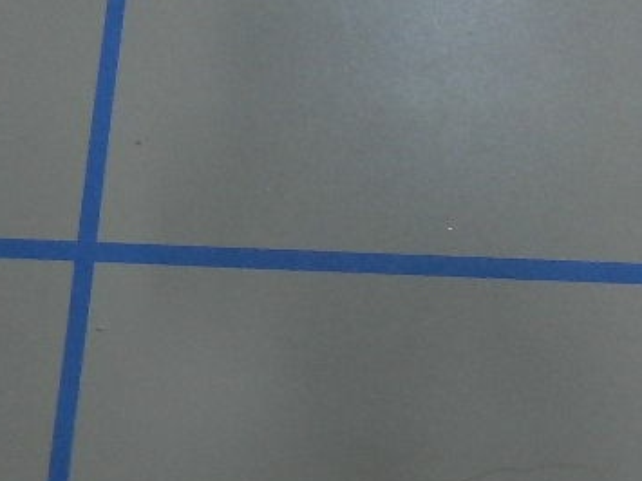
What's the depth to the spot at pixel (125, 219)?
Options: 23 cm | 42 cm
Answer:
42 cm
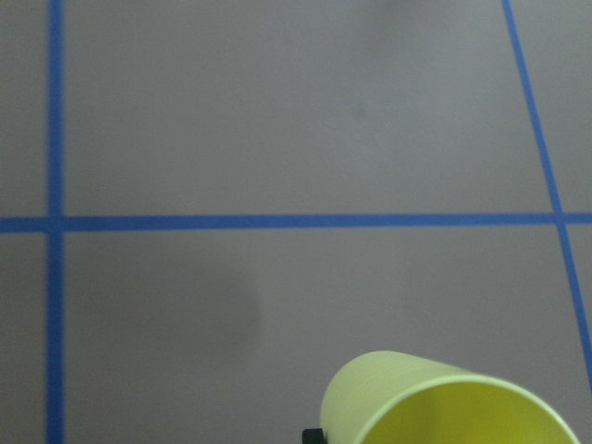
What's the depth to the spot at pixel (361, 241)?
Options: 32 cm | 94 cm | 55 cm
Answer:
32 cm
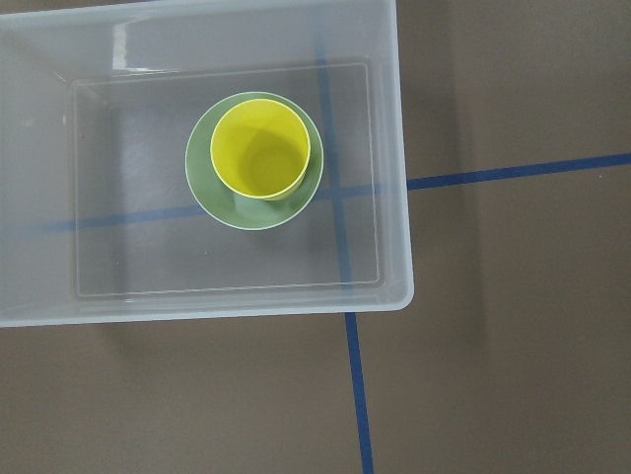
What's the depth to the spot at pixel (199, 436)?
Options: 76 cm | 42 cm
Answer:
42 cm
